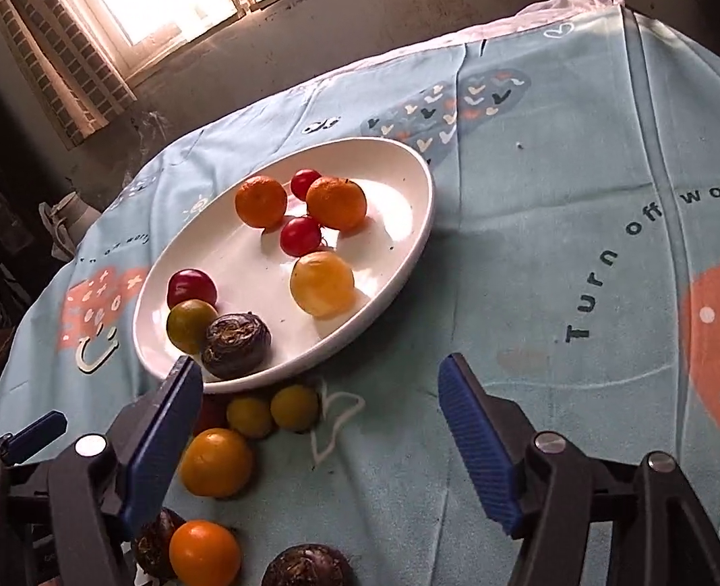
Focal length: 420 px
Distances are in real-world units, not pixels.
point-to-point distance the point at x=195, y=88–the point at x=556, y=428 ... 126.6 centimeters.
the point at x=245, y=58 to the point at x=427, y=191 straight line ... 100.6 centimeters.
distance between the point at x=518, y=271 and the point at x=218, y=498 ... 21.0 centimeters.
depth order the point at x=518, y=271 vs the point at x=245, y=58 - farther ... The point at x=245, y=58.
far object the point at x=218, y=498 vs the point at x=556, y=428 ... The point at x=218, y=498.
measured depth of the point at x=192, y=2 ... 86.3 centimeters.
